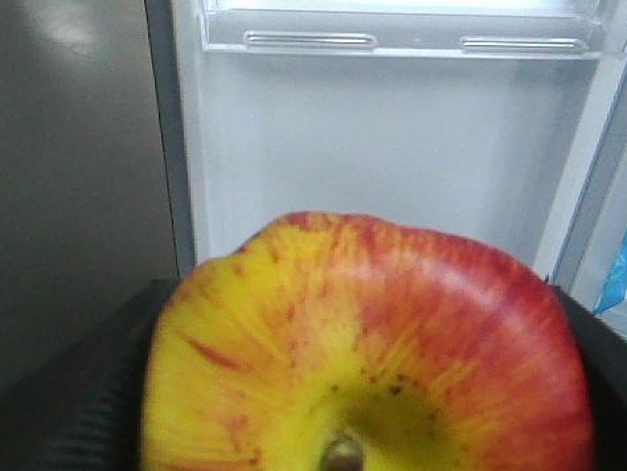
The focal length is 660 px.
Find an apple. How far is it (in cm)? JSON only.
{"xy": [357, 359], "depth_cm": 8.5}
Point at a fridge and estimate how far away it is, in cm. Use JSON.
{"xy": [467, 54], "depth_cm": 41.1}
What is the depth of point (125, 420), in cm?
8.5
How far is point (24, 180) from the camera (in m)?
2.043
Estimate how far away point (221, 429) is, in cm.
7.2
